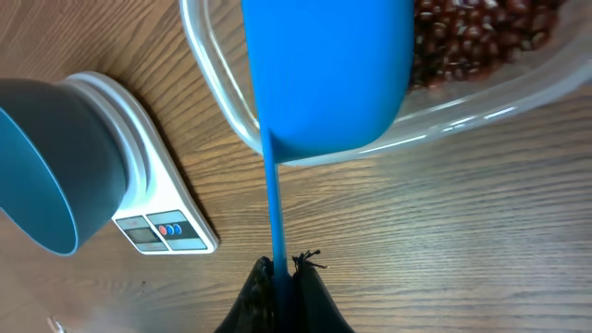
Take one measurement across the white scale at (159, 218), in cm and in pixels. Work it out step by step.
Real span ≈ 21.6 cm
Opposite edges: (78, 73), (178, 253)
Span in the image = √((178 - 78)² + (253 - 73)²) = 206 px
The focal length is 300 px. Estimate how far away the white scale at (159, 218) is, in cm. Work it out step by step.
Depth = focal length · real span / span in the image = 300 · 21.6 / 206 = 31.5 cm
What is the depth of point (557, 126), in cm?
15.5
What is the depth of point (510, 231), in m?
0.187
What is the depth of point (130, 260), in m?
0.460
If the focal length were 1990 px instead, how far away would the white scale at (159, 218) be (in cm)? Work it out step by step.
Depth = focal length · real span / span in the image = 1990 · 21.6 / 206 = 208.7 cm
